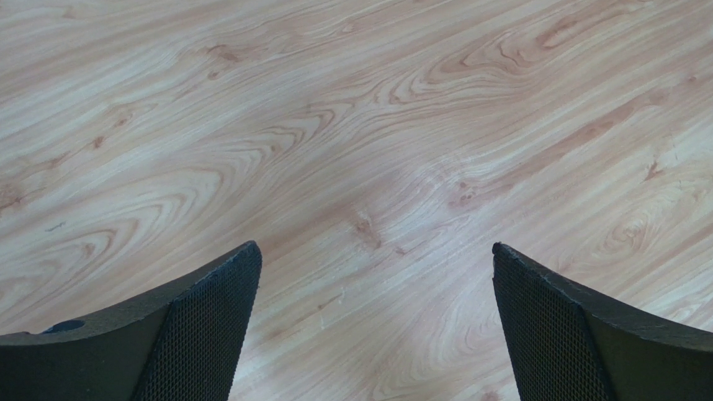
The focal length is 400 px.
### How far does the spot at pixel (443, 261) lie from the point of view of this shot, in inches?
13.0 in

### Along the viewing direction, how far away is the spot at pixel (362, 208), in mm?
326 mm

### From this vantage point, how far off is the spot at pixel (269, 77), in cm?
32.7 cm

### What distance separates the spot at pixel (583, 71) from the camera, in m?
0.369 m

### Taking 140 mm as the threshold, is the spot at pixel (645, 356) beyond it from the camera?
nope

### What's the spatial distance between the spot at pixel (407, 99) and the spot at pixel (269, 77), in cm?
11.5 cm

